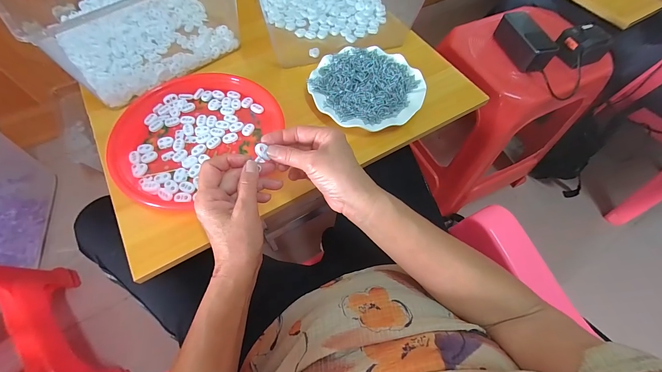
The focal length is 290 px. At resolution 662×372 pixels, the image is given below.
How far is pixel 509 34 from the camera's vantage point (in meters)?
0.583

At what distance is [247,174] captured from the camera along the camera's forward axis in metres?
0.307

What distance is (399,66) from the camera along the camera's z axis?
49.3cm

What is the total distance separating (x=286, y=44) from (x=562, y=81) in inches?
21.79

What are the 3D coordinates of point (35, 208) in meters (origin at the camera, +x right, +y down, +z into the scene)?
(-0.872, 0.065, 0.851)

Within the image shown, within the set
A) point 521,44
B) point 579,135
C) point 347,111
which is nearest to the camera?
point 347,111

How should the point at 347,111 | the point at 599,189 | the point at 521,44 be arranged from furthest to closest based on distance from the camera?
the point at 599,189
the point at 521,44
the point at 347,111

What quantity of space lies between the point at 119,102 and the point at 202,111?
0.421 feet

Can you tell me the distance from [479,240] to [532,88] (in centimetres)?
37.4

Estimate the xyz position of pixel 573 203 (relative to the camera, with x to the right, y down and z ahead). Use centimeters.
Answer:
(80.1, 5.8, 95.0)

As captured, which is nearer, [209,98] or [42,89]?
[209,98]

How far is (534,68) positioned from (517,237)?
0.391 metres

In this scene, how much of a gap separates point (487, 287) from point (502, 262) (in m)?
0.103

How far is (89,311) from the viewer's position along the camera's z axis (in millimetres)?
814

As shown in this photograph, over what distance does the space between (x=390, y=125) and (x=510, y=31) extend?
37.1 centimetres

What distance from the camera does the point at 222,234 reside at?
0.918ft

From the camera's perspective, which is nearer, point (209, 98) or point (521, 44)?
point (209, 98)

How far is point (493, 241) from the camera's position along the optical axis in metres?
0.381

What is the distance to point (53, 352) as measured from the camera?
22.35 inches

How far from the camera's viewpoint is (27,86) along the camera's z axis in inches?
34.04

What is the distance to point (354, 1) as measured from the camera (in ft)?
1.962

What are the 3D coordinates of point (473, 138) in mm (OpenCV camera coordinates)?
(327, -110, 663)

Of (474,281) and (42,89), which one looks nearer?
(474,281)
